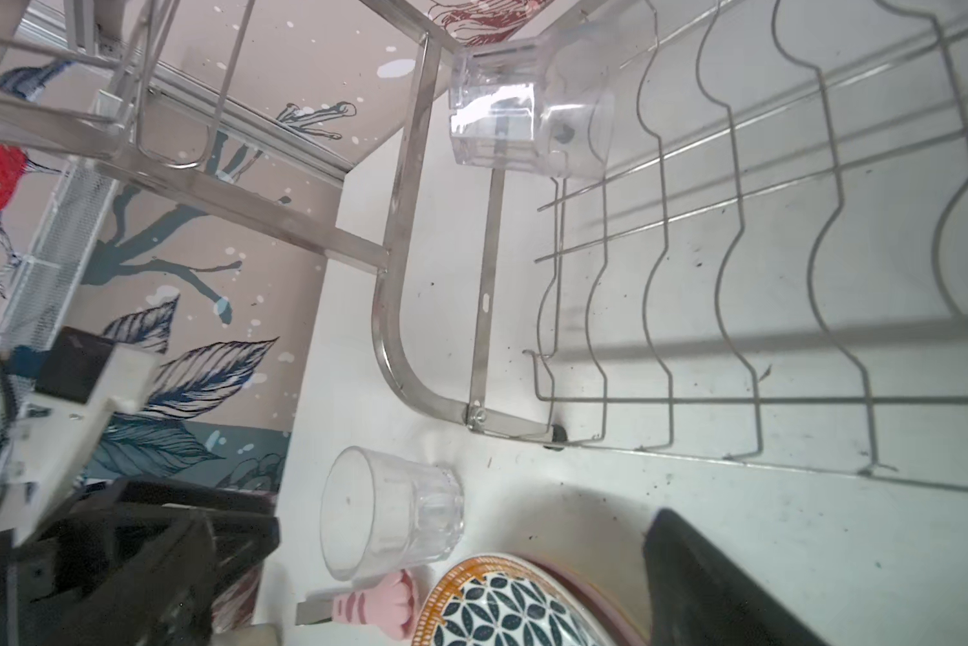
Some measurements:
**Question:** The dish rack @ (780, 302) — how far ahead of the fingertips along the approach axis, in metres? Round it.
**Answer:** Around 0.13 m to go.

**Question:** do i go right to grab the dish rack @ (780, 302)? Reply YES or NO.
**Answer:** YES

